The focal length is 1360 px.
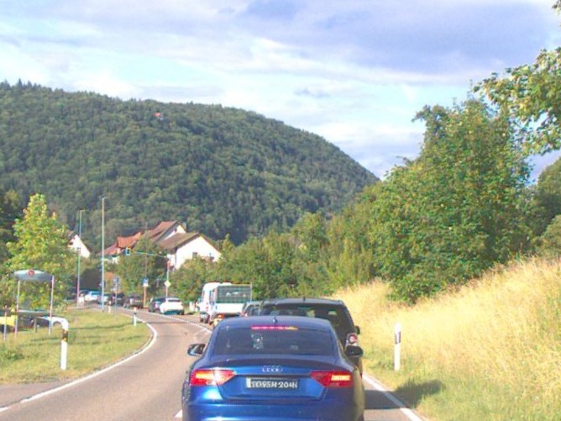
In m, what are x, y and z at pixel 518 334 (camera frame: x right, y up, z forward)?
(4.98, -2.45, 28.12)

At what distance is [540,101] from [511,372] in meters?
4.31

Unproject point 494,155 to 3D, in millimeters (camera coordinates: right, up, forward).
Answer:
(8167, 1991, 51680)

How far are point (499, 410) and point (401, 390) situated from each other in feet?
25.7

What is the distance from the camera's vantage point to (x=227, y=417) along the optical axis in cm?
1254

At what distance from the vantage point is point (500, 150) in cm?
5238

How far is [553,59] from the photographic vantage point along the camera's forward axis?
71.9 feet

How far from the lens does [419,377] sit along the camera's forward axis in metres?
25.2

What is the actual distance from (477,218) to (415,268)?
9.13 meters

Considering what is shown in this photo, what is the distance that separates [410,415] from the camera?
19062 millimetres

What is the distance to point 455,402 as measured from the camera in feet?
64.1

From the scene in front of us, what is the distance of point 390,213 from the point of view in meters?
59.7

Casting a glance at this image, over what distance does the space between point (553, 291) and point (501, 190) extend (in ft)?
46.2

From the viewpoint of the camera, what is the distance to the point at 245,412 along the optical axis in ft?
41.1

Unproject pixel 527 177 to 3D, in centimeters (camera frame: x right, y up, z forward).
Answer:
(983, 125, 5362)

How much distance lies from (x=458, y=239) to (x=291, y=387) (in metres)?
39.3

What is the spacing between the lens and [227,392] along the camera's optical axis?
12.6 meters
